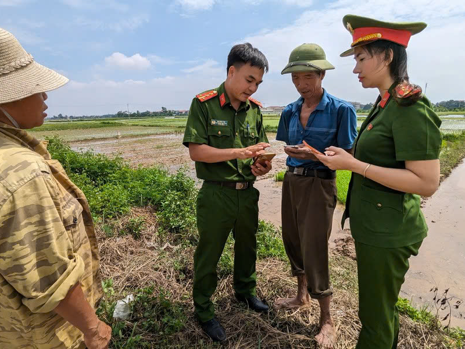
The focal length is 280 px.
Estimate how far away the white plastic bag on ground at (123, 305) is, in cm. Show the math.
Opposite edges: (128, 294), (121, 320)
Physical size ≈ 22.4 cm
Size in the image = sqrt((128 - 121)^2 + (320 - 294)^2) = 27 px
Distance from the camera = focal length * physical size / size in the image = 280 * 22.4 / 27 = 232.3 cm
